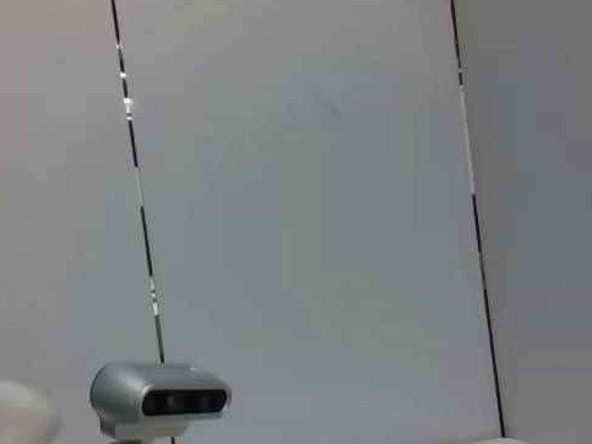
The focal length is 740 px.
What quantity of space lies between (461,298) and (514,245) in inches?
3.98

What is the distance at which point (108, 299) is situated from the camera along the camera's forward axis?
816 mm

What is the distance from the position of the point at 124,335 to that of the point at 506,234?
0.456 m

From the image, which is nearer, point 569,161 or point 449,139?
point 569,161

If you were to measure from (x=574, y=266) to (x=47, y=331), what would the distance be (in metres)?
0.559

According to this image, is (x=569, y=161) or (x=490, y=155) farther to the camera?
(x=490, y=155)

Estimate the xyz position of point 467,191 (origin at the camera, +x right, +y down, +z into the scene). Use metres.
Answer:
(0.215, -0.037, 0.934)

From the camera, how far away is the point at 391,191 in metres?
0.906

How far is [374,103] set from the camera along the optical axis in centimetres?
90.5

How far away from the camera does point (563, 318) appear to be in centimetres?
79.5

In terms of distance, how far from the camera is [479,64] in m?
0.896

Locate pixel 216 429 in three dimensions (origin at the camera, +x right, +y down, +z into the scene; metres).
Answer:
(-0.091, 0.238, 0.842)

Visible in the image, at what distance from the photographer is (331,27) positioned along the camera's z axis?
0.895 metres

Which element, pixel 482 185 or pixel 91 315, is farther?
pixel 482 185

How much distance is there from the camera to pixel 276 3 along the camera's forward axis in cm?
87.8

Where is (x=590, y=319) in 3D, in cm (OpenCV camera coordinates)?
(29.6, 9.9, 75.3)

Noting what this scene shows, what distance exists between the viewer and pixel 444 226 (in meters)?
0.923

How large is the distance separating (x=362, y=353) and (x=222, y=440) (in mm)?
193

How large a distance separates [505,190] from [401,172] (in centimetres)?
12.4

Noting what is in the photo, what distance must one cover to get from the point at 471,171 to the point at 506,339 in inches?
8.33

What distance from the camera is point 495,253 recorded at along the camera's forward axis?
90.6 cm
